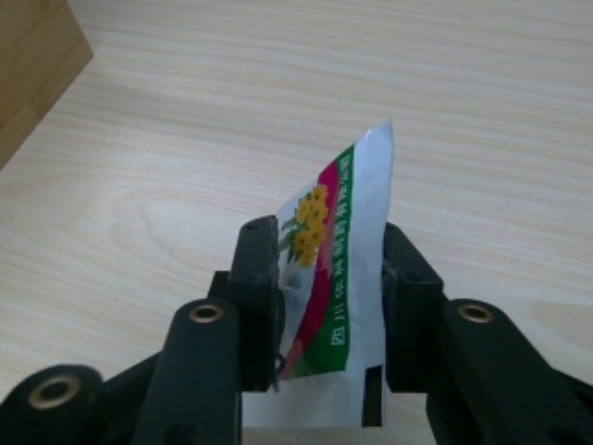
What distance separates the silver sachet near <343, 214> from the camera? Estimated at 84 millimetres.
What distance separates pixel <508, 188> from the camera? Estimated at 173 millimetres.
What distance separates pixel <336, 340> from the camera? Estimated at 80 millimetres.
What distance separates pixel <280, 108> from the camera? Estimated at 200 millimetres.
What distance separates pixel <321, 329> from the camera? Estimated at 83 millimetres.
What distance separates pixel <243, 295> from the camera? Estimated at 74 millimetres.
